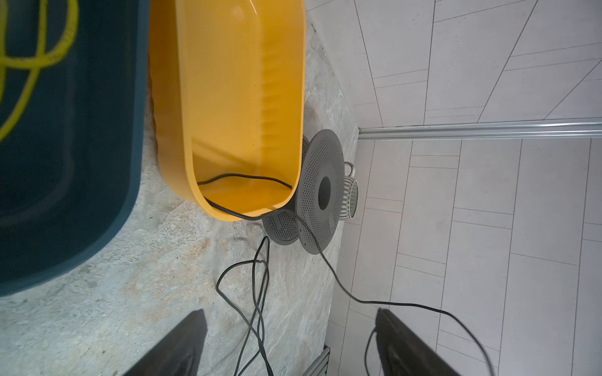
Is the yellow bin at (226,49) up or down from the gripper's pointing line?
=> up
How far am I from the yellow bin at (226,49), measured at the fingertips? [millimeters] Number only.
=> 261
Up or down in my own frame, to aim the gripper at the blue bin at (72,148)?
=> up
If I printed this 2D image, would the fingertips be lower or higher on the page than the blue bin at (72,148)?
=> lower
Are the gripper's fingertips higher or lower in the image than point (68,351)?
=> higher
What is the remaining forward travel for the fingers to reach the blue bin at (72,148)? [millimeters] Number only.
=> 78
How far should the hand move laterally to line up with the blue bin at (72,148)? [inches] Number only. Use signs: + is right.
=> -5.6
